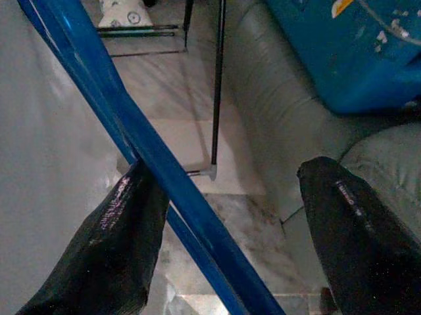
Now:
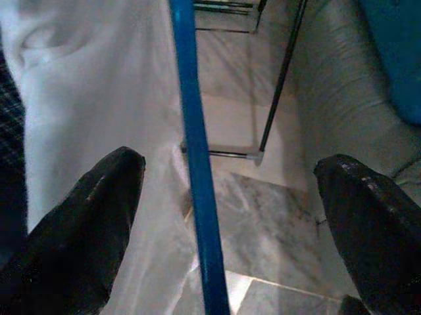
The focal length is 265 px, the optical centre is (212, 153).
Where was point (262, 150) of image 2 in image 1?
[214, 163]
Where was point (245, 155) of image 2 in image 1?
[199, 172]
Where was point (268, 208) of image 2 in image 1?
[232, 219]
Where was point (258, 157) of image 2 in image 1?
[212, 171]
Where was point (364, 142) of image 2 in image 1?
[304, 138]
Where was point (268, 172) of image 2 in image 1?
[224, 184]
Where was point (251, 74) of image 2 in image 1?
[189, 91]
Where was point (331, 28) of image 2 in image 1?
[254, 37]
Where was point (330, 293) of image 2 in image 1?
[308, 289]
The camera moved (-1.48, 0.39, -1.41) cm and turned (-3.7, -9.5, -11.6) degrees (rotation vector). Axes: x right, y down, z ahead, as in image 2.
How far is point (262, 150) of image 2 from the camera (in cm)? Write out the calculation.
Match in image 1: (214, 163)
Lens distortion: small
Without the rotation = (214, 163) rotated by (3.7, 9.5, 11.6) degrees = (258, 151)
Disparity in x = 258 - 262 = -4 px, too small to triangulate
Depth by eye: about 83.9 cm
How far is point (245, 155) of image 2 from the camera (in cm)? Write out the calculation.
Match in image 1: (199, 172)
Lens distortion: small
Without the rotation = (199, 172) rotated by (3.7, 9.5, 11.6) degrees = (241, 156)
Disparity in x = 241 - 245 = -4 px, too small to triangulate
Depth by eye: about 86.3 cm
